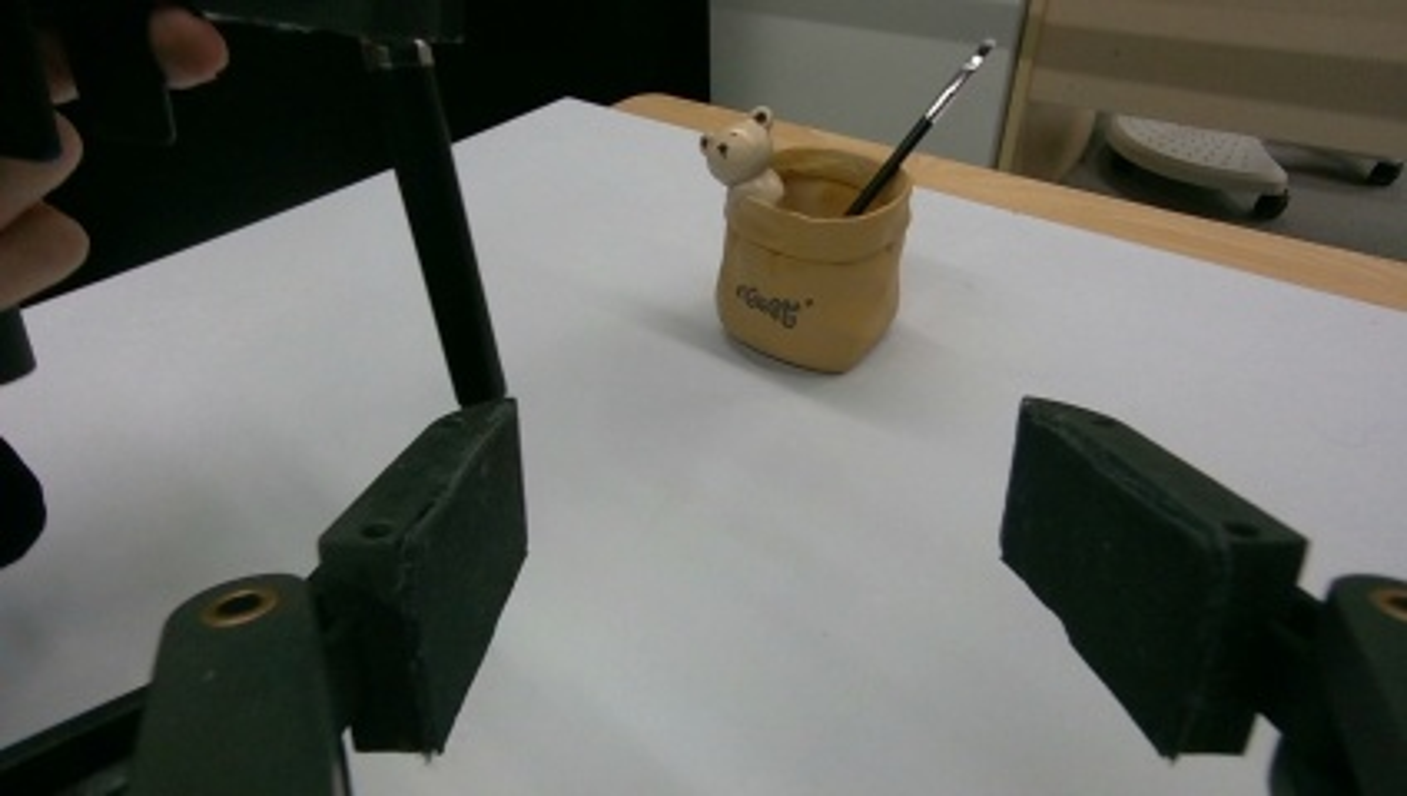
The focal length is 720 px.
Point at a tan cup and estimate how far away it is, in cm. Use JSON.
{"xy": [808, 273], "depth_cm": 29.3}
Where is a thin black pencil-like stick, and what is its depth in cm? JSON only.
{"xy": [920, 127], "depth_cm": 29.6}
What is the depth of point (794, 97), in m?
1.588
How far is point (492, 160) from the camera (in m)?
0.542
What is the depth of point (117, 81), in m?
0.157
